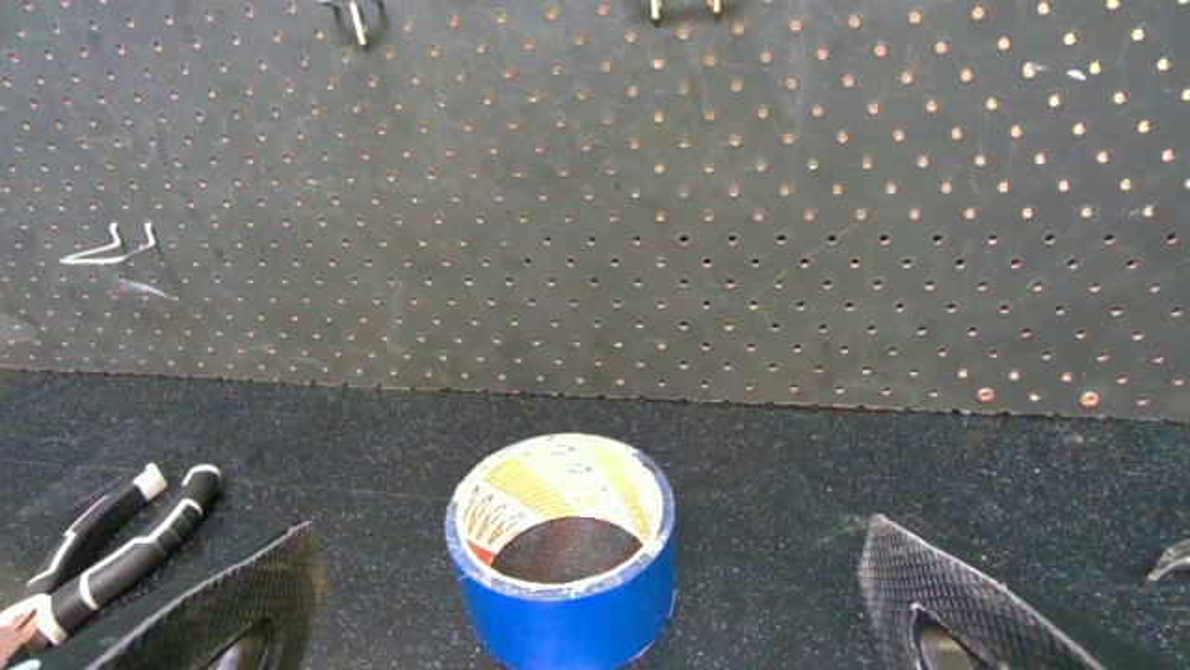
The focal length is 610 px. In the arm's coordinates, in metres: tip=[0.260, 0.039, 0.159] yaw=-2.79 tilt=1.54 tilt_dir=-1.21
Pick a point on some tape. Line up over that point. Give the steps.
Tape: at (558, 596)
Going straight down, the gripper lands: below the image
Gap right in the image ~ -0.020 m
Gap up in the image ~ 0.064 m
Image right, in the arm's axes = (cos(yaw), sin(yaw)) = (cos(-2.79), sin(-2.79)) = (-0.939, -0.344)
Image up, in the arm's axes = (-sin(yaw), cos(yaw)) = (0.344, -0.939)
Move = gap right * image right + gap up * image up = -0.020 * (-0.939, -0.344) + 0.064 * (0.344, -0.939) = (0.041, -0.053) m
Target = tip + move = (0.260, 0.039) + (0.041, -0.053) = (0.301, -0.014) m
Length of the move = sqrt(0.041**2 + (-0.053)**2) = 0.067 m
Lined up to begin with (within 0.02 m)? 0.067 >= 0.02, so no
